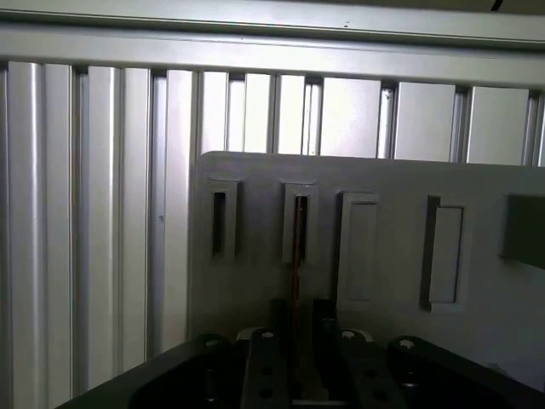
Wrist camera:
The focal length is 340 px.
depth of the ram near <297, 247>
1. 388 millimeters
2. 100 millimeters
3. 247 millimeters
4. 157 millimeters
4.
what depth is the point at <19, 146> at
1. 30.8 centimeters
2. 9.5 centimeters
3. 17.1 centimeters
3.
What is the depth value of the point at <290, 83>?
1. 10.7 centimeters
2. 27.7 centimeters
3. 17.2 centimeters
3.
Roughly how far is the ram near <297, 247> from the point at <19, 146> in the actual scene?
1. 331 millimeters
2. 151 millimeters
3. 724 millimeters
2.
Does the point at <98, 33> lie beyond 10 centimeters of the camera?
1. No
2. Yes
2.
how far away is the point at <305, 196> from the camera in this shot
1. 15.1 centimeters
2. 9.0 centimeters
1.
